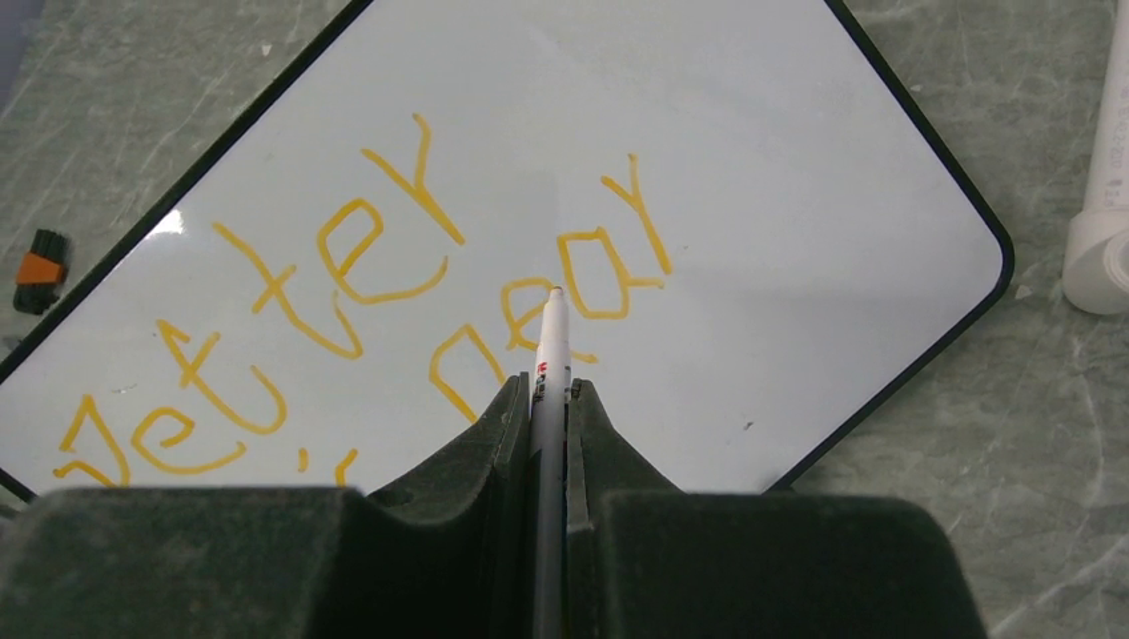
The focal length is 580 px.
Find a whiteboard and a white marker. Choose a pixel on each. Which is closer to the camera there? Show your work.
Whiteboard: at (665, 153), depth ≈ 25.5 cm
White marker: at (554, 360), depth ≈ 15.4 cm
Comparison: 15.4 < 25.5
Closer to the camera: white marker
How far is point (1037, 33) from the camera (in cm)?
33.1
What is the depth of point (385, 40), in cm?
23.6
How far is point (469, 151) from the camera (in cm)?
24.8
